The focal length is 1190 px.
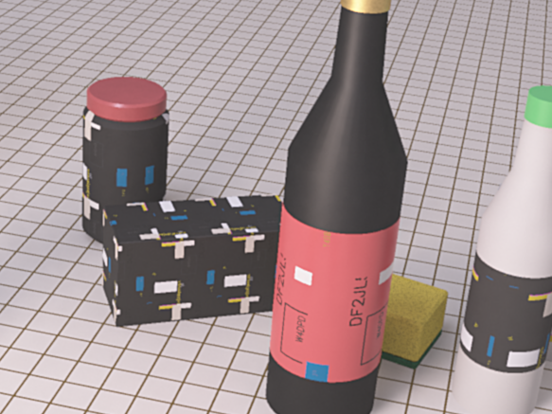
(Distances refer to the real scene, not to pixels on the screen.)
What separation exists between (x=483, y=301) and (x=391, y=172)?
129mm

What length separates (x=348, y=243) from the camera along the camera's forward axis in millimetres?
732

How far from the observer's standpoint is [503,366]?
2.632ft

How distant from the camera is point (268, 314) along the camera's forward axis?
0.922 metres

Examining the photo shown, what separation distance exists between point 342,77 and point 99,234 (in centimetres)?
34.9

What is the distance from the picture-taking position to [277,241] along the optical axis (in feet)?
2.938

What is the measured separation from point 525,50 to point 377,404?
827mm

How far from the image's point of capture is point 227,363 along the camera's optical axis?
858 millimetres

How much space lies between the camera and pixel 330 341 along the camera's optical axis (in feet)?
2.508

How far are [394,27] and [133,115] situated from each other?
0.718 m

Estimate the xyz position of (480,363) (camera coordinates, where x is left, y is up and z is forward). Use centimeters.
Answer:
(-13.9, -10.6, 80.9)

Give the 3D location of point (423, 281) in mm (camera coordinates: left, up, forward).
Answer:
(-122, -62, 985)

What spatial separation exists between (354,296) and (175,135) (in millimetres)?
501

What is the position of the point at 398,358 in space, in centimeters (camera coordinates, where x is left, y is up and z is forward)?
(-9.0, -11.1, 87.1)

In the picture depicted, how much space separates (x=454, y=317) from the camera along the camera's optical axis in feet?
3.078

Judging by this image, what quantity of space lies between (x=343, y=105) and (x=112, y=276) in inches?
10.49

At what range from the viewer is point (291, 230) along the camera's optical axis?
0.747 metres

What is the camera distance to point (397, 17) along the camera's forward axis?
5.315ft
